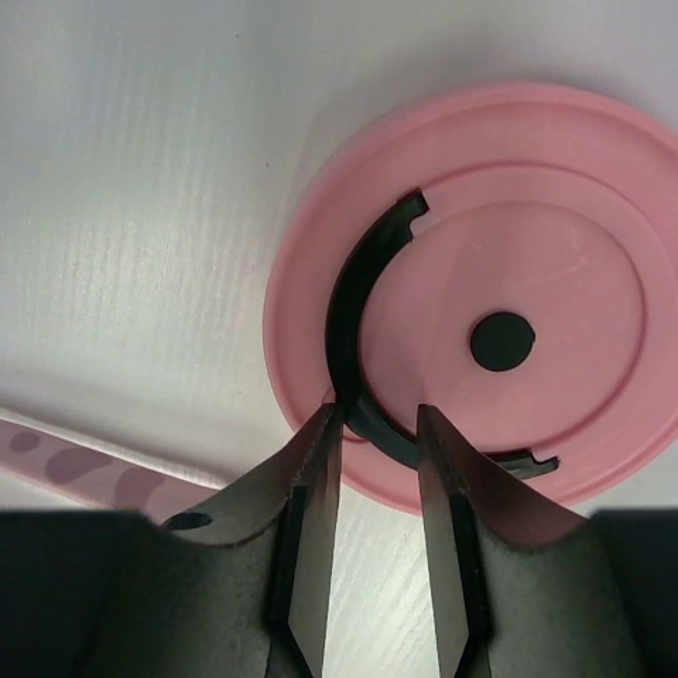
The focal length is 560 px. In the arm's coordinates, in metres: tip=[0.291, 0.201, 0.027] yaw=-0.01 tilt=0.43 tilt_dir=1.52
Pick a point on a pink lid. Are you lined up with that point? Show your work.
Pink lid: at (578, 219)
Where the gripper would land: (377, 403)
Offset right in the picture ≈ 0.051 m
Offset up in the picture ≈ 0.051 m
Picture right, in the arm's axes = (cos(yaw), sin(yaw)) = (cos(-0.01), sin(-0.01)) = (1.000, -0.010)
Picture up, in the arm's axes = (-sin(yaw), cos(yaw)) = (0.010, 1.000)
Move = offset right × picture right + offset up × picture up = 0.051 × (1.000, -0.010) + 0.051 × (0.010, 1.000) = (0.052, 0.050) m
Target = tip + move = (0.291, 0.201) + (0.052, 0.050) = (0.343, 0.251) m
Length of the move = √(0.052² + 0.050²) = 0.072 m
Lined up (within 0.02 m)? 0.072 ≥ 0.02, so no
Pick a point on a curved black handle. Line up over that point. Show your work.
Curved black handle: at (389, 233)
Where the gripper would land: (377, 403)
Offset right in the picture ≈ 0.004 m
Offset up in the picture ≈ 0.048 m
Picture right, in the arm's axes = (cos(yaw), sin(yaw)) = (cos(-0.01), sin(-0.01)) = (1.000, -0.010)
Picture up, in the arm's axes = (-sin(yaw), cos(yaw)) = (0.010, 1.000)
Move = offset right × picture right + offset up × picture up = 0.004 × (1.000, -0.010) + 0.048 × (0.010, 1.000) = (0.004, 0.048) m
Target = tip + move = (0.291, 0.201) + (0.004, 0.048) = (0.295, 0.249) m
Length of the move = √(0.004² + 0.048²) = 0.048 m
Lined up already (within 0.02 m)? 0.048 ≥ 0.02, so no
